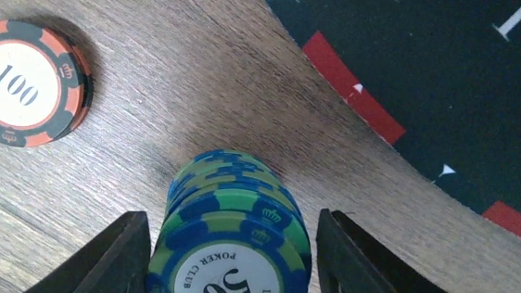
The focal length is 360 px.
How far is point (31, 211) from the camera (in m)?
0.130
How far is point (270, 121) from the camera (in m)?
0.121
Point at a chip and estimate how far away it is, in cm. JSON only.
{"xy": [19, 88], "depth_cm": 11.1}
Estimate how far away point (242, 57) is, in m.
0.117
